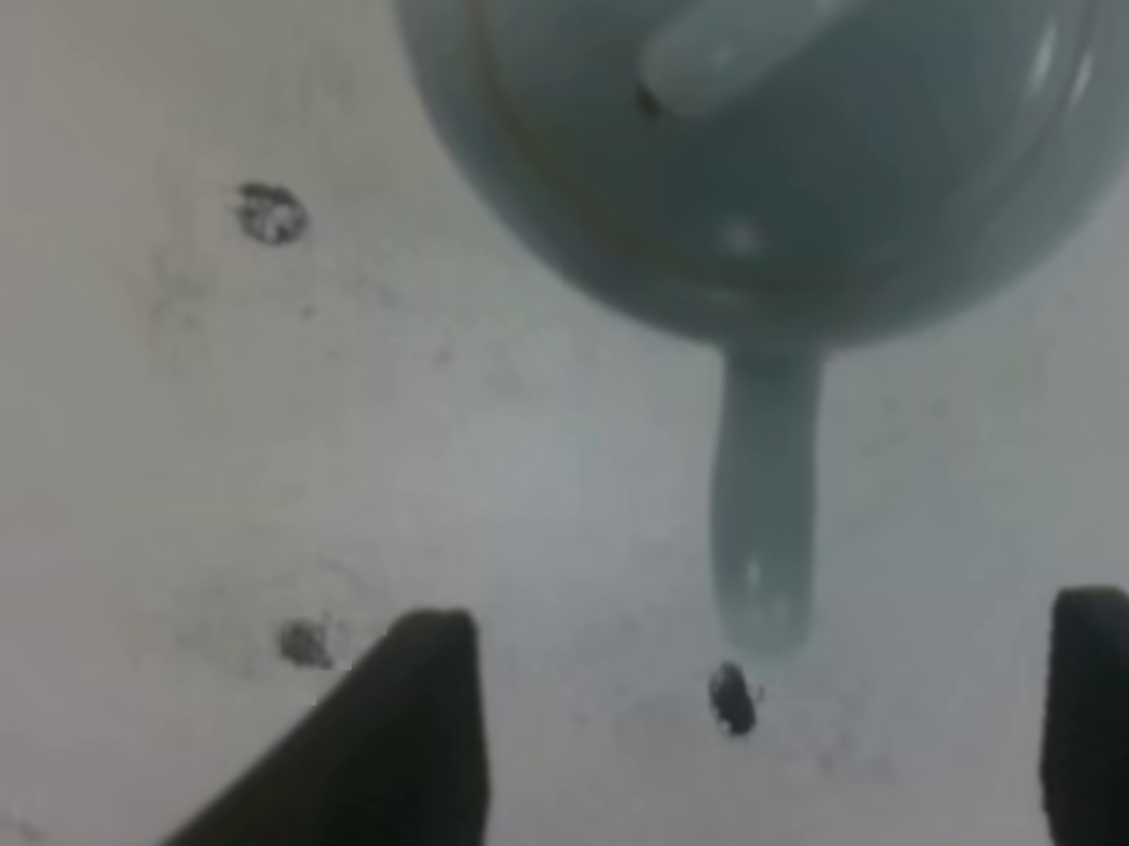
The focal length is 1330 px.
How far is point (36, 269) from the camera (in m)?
0.198
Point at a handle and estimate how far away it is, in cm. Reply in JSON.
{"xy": [763, 477], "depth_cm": 19.8}
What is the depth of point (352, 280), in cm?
19.4
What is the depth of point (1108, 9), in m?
0.170
